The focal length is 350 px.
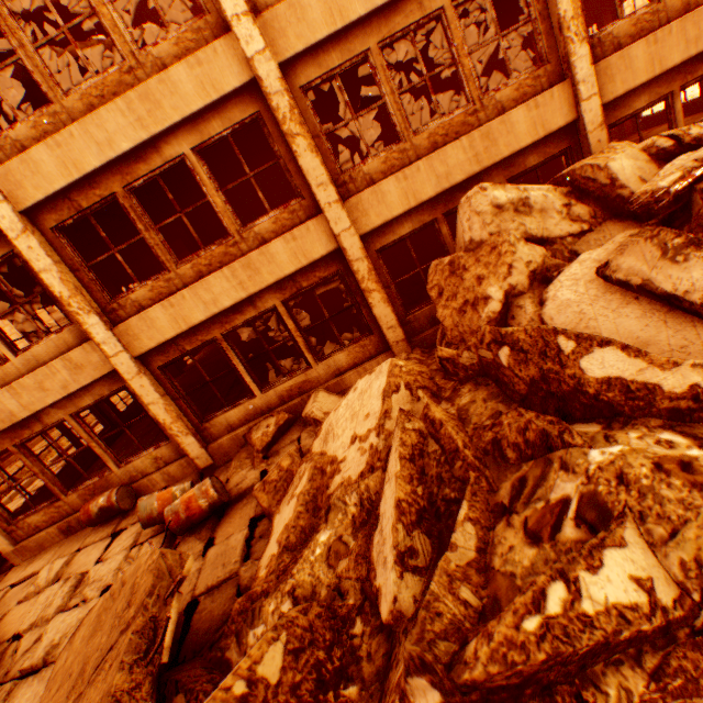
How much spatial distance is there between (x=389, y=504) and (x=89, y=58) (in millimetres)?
11498

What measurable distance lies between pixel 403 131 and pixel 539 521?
650 cm

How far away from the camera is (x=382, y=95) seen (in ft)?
20.4

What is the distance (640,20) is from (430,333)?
6628mm

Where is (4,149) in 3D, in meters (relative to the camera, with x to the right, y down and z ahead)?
(-5.72, -3.32, 5.80)

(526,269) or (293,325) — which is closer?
(526,269)

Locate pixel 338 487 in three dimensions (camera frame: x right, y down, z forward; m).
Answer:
(-0.15, 1.56, 4.05)

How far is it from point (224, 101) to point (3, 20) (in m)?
3.27

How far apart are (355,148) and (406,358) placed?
32.4 ft

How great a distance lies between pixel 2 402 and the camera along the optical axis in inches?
273

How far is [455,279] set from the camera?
18.5 ft

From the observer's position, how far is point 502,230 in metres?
5.15

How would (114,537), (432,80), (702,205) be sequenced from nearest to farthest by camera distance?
(702,205) < (114,537) < (432,80)

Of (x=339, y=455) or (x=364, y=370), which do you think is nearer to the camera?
(x=339, y=455)

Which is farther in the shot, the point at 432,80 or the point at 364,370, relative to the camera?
the point at 432,80

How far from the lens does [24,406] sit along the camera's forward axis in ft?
23.0

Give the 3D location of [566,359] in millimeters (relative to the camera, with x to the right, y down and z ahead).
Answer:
(1902, 73, 3113)

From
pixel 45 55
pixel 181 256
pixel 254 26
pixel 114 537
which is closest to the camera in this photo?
pixel 254 26

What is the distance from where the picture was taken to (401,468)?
322 cm

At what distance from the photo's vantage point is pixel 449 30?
5992 mm

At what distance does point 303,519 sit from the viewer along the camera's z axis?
4.09m

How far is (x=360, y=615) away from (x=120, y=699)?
6.04 feet

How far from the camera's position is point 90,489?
25.8ft
